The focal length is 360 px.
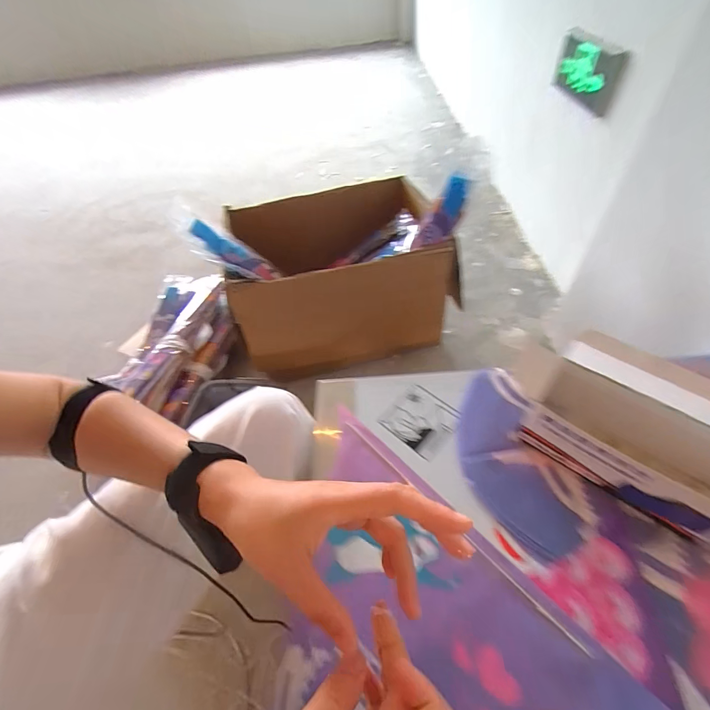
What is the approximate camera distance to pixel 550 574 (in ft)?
1.307

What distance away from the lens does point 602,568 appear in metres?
0.397

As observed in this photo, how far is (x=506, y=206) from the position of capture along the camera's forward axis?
1626mm

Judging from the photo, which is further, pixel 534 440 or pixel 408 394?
pixel 408 394

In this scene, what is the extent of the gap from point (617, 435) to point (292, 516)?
1.516ft

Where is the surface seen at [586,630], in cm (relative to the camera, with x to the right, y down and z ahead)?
(23.6, 28.1, 36.5)

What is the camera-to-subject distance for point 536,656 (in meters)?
0.355

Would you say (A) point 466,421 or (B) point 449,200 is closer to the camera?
(A) point 466,421

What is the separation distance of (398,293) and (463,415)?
1.536ft

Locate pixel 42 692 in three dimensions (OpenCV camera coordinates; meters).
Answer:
(-0.338, 0.365, 0.386)

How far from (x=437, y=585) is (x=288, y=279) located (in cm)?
71.1

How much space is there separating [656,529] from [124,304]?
2092mm

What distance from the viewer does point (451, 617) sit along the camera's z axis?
38.3 cm

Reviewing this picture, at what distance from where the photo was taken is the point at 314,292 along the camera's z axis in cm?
91.7

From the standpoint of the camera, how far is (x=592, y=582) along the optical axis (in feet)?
1.279

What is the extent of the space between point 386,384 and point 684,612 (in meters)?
0.419

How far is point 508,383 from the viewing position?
55.3 centimetres

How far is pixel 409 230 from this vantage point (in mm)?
1066

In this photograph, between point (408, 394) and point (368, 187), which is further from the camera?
point (368, 187)

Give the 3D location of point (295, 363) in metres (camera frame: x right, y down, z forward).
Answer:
(-0.176, 0.024, 1.064)

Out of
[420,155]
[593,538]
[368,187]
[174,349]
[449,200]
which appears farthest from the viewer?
[420,155]

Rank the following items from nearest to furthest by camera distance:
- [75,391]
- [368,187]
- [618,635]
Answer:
[75,391]
[618,635]
[368,187]

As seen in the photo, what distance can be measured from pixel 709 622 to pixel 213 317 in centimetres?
122.1
